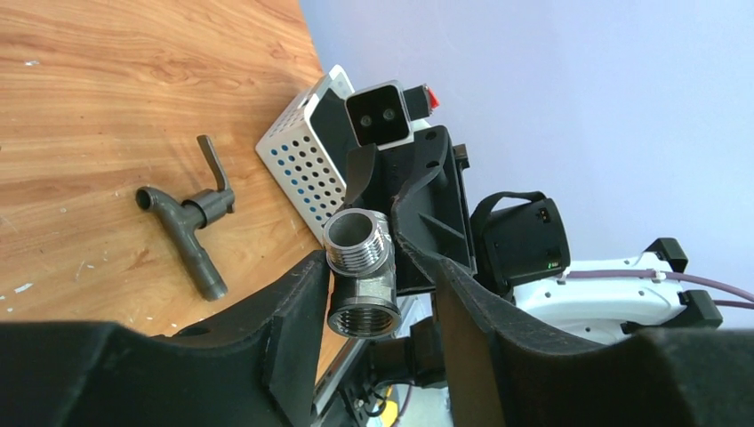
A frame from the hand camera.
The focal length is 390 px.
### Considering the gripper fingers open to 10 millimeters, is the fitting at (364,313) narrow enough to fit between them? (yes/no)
no

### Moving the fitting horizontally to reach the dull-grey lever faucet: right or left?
left

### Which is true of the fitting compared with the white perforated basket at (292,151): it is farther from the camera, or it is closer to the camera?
closer

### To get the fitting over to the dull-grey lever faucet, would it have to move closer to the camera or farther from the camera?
farther

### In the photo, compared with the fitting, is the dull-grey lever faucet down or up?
up

